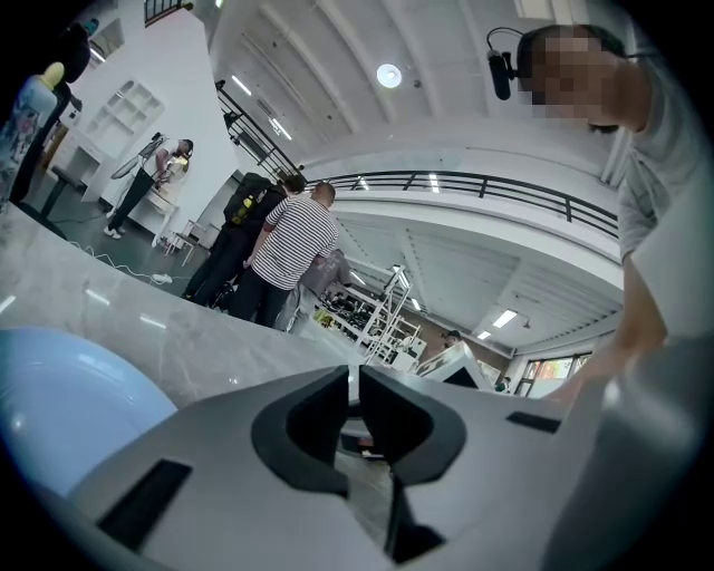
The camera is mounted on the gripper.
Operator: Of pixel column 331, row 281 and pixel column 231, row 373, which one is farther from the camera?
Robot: pixel column 331, row 281
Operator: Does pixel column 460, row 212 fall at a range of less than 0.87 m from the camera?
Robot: no
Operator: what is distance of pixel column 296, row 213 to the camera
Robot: 1.10 m
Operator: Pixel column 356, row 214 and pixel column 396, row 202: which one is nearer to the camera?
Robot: pixel column 396, row 202
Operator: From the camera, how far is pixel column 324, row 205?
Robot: 1.22 m
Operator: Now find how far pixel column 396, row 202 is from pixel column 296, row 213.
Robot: 1.83 m
